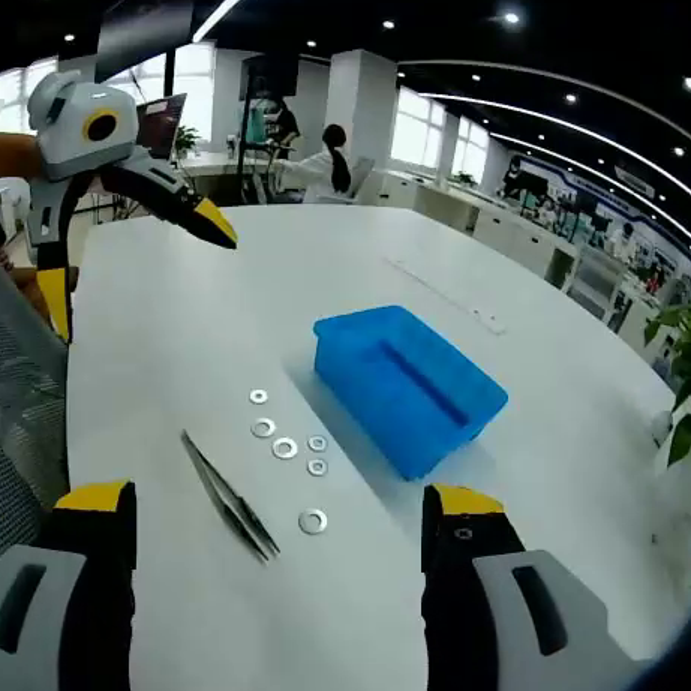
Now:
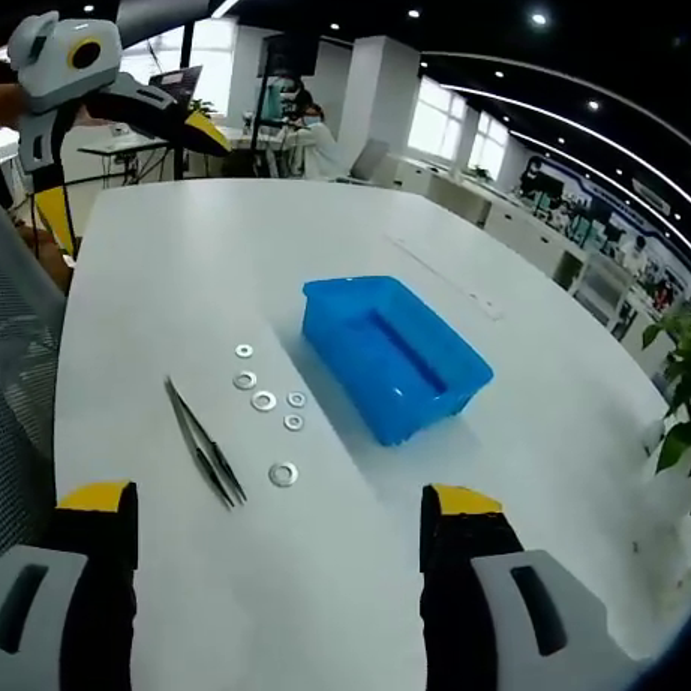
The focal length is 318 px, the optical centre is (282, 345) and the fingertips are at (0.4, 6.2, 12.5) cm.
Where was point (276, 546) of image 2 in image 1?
[312, 595]
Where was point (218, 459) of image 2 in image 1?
[246, 514]
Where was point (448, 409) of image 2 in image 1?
[467, 437]
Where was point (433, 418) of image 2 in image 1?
[453, 447]
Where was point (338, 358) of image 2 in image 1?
[353, 396]
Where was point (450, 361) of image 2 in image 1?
[464, 388]
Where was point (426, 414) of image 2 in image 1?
[446, 445]
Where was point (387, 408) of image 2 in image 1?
[408, 443]
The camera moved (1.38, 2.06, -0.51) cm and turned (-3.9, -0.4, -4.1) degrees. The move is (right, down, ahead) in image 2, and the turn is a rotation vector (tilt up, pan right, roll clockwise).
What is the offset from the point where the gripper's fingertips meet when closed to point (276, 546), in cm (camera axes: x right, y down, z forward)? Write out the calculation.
In image 1: (312, 595)
Lens distortion: too large to triangulate
Depth ≈ 16.9 cm
Right of the camera ≈ -0.4 cm
Down from the camera ≈ 12.5 cm
From the fingertips = (right, down, depth) - fingertips = (-0.4, 12.5, 16.9) - (0.4, 6.2, 12.5) = (-0.8, 6.3, 4.4) cm
Is that point where the fingertips would close? no
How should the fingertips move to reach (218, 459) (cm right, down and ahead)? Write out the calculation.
In image 1: (246, 514)
Lens distortion: too large to triangulate
Depth ≈ 21.0 cm
Right of the camera ≈ -4.5 cm
Down from the camera ≈ 8.0 cm
From the fingertips = (right, down, depth) - fingertips = (-4.5, 8.0, 21.0) - (0.4, 6.2, 12.5) = (-4.9, 1.8, 8.5) cm
Is that point where the fingertips would close? no
